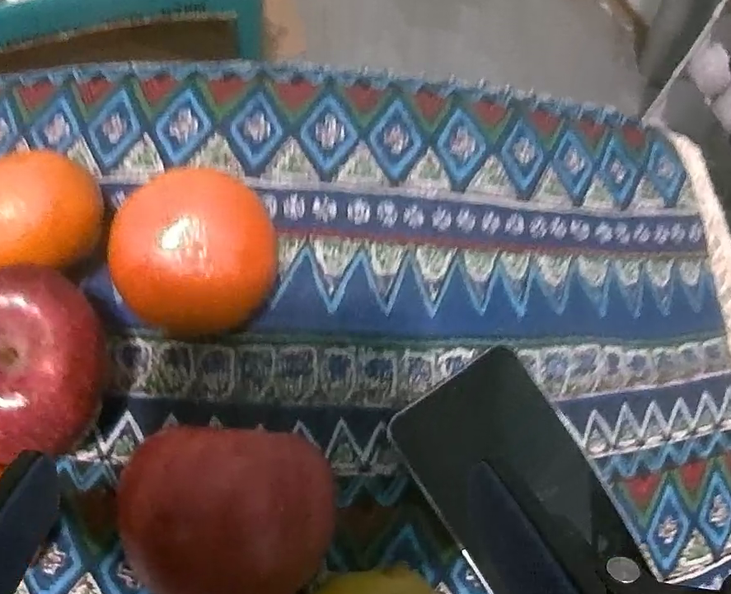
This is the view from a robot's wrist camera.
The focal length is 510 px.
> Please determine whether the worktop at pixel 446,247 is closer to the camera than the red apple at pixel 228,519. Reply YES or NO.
NO.
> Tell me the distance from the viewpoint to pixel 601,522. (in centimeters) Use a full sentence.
The image puts pixel 601,522 at a depth of 20cm.
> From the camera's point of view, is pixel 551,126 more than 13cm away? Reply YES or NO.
YES.
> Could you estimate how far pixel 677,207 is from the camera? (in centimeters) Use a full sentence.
Seen from the camera, pixel 677,207 lies at a depth of 27cm.
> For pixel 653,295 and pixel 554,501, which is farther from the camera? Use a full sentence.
Of pixel 653,295 and pixel 554,501, the one sitting further away is pixel 653,295.
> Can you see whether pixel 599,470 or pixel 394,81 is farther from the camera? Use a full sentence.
For pixel 599,470 versus pixel 394,81, the deeper object is pixel 394,81.
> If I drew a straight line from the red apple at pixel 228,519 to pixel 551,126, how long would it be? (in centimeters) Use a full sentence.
A straight line from the red apple at pixel 228,519 to pixel 551,126 would be 27cm long.
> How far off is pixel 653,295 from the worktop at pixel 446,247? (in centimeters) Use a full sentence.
The worktop at pixel 446,247 and pixel 653,295 sit about 13cm from each other.
